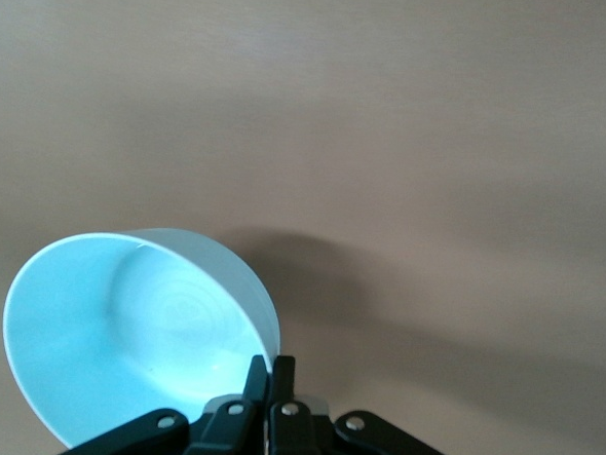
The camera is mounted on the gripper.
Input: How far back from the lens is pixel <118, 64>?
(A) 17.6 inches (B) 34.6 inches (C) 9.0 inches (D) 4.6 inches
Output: C
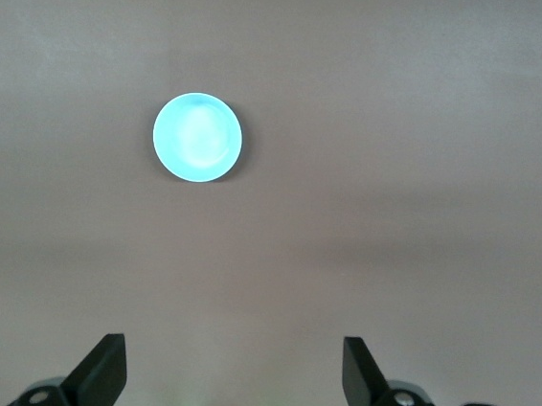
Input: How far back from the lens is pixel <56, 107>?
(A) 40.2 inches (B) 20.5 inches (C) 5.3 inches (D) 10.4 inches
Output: B
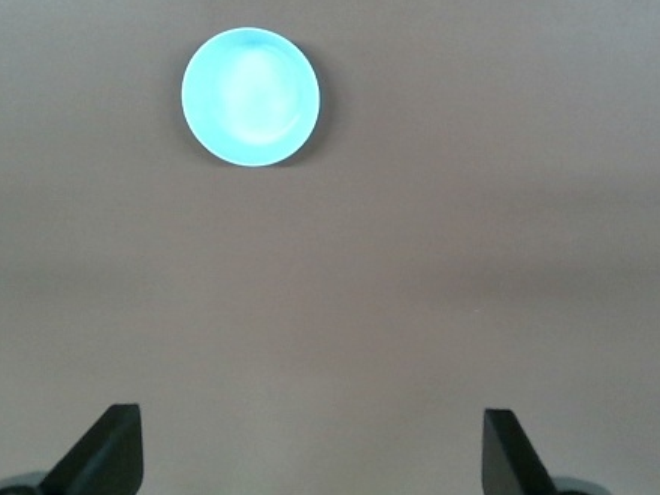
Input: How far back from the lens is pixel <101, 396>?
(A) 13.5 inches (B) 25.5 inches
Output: B
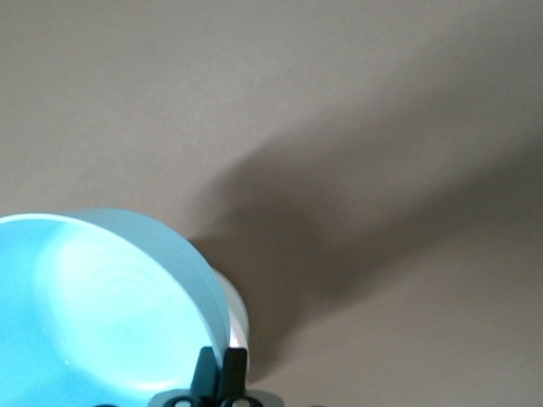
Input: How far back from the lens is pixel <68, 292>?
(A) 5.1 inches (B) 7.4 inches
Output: B
